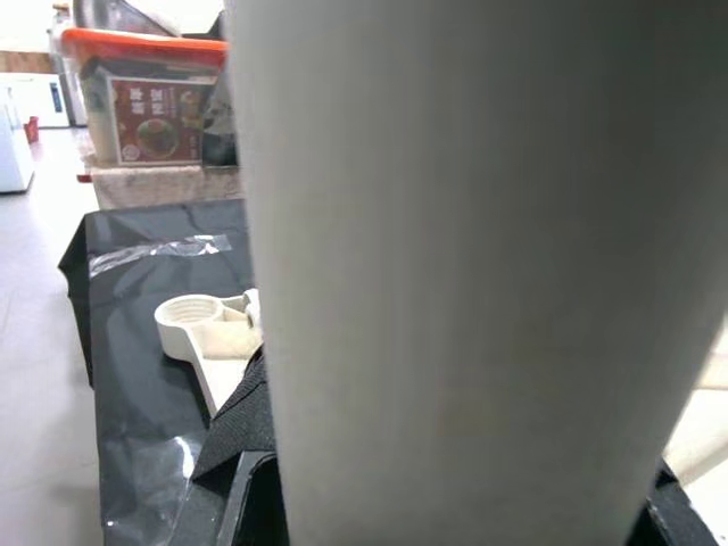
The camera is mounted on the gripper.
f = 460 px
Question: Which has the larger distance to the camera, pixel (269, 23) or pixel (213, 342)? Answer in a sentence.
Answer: Between pixel (269, 23) and pixel (213, 342), the greater distance from the camera belongs to pixel (213, 342).

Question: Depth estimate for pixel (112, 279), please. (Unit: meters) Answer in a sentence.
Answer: Relative to the camera, pixel (112, 279) sits at a depth of 0.496 meters.

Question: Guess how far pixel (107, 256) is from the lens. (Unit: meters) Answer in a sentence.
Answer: The scene depth at pixel (107, 256) is 0.552 meters.

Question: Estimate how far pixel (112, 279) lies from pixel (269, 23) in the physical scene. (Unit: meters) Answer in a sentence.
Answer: The estimated distance from pixel (112, 279) to pixel (269, 23) is 0.529 meters.

